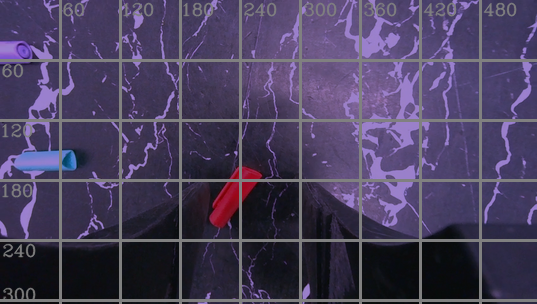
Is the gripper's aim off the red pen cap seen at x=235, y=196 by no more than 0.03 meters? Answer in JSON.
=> {"result": true}
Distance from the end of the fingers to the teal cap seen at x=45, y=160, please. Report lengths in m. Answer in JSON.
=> {"result_m": 0.127}
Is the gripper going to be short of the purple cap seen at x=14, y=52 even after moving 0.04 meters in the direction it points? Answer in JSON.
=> {"result": true}
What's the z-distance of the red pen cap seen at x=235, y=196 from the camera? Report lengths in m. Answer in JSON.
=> {"result_m": 0.164}
